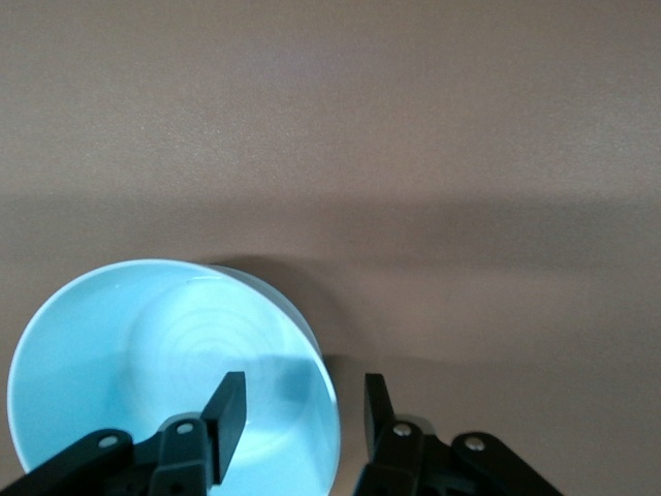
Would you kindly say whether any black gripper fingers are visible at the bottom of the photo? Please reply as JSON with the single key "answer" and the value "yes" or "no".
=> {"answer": "yes"}
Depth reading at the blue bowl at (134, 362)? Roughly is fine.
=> 177 mm
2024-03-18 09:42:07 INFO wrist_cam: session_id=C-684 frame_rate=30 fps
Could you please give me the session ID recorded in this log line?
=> C-684
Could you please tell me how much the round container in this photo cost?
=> I'm sorry, but the photo can't show what the container cost.
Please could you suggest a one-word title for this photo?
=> Reaching
